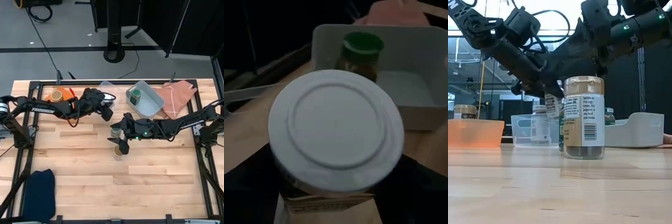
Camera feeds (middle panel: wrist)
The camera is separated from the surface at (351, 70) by 0.231 metres.
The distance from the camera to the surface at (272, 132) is 0.066 metres.
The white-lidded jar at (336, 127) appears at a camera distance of 0.067 metres.
